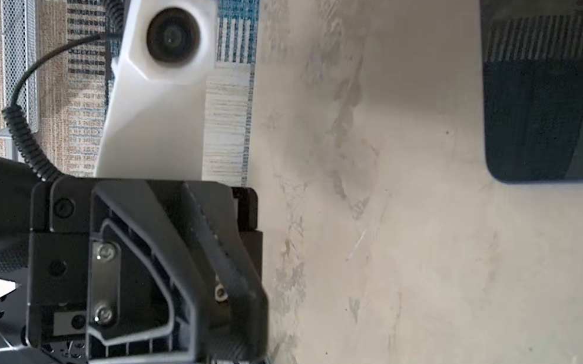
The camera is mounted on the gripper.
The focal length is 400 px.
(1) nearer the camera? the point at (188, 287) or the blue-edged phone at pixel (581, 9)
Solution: point at (188, 287)
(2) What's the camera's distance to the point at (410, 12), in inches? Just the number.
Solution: 10.7
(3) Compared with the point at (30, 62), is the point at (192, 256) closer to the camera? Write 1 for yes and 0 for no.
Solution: 1
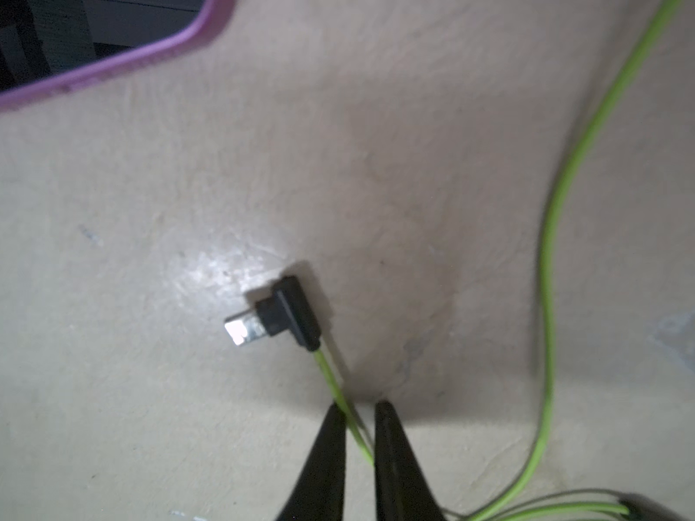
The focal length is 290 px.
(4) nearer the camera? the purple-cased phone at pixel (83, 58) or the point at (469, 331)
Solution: purple-cased phone at pixel (83, 58)
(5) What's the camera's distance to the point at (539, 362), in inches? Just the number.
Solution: 3.4
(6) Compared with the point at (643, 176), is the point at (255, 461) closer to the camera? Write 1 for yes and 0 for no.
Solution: 0
